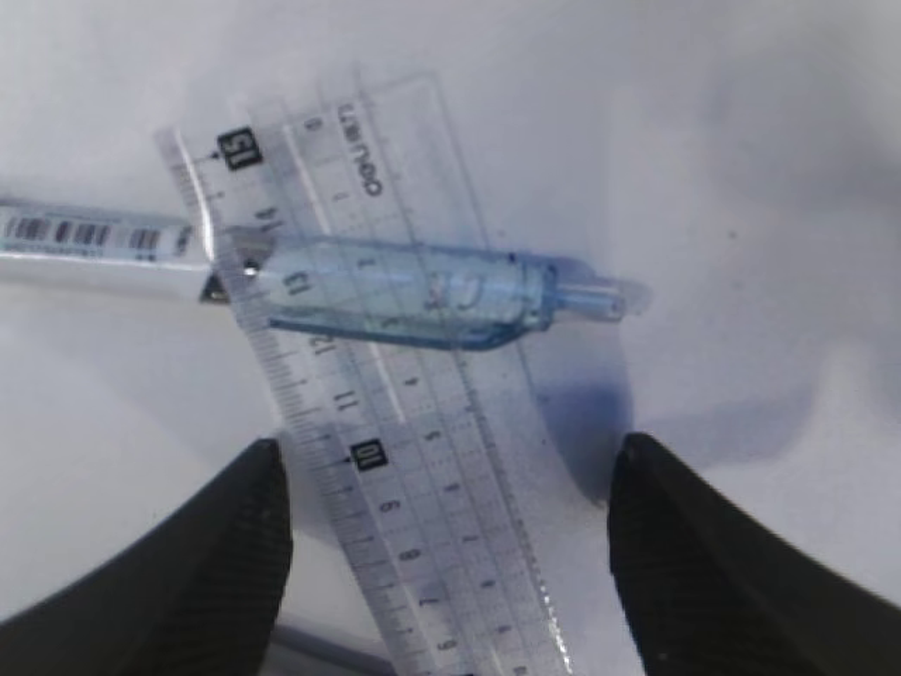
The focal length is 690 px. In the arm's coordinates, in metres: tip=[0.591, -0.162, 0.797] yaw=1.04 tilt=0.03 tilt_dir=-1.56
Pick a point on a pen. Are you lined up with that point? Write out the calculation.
Pen: pixel (421, 290)
Where the gripper would land: (446, 455)
Offset right in the image ≈ -0.004 m
Offset up in the image ≈ 0.033 m
Image right, in the arm's axes = (cos(yaw), sin(yaw)) = (cos(1.04), sin(1.04)) = (0.506, 0.862)
Image up, in the arm's axes = (-sin(yaw), cos(yaw)) = (-0.862, 0.506)
Move = offset right × image right + offset up × image up = -0.004 × (0.506, 0.862) + 0.033 × (-0.862, 0.506) = (-0.030, 0.013) m
New position = tip + move = (0.591, -0.162) + (-0.030, 0.013) = (0.561, -0.149) m
Distance to move = √((-0.030)² + 0.013²) = 0.033 m
Lined up (within 0.02 m)? 0.033 ≥ 0.02, so no
